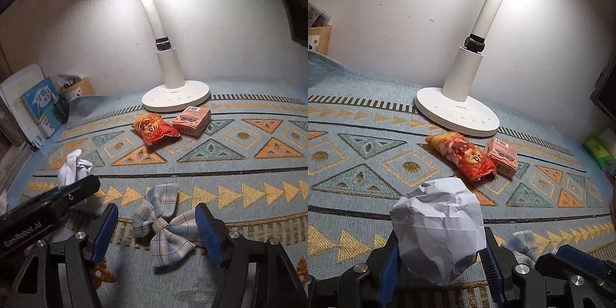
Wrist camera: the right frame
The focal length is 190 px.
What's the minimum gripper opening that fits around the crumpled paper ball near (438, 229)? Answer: 1.8 inches
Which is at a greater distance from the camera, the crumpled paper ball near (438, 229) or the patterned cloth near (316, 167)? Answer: the patterned cloth
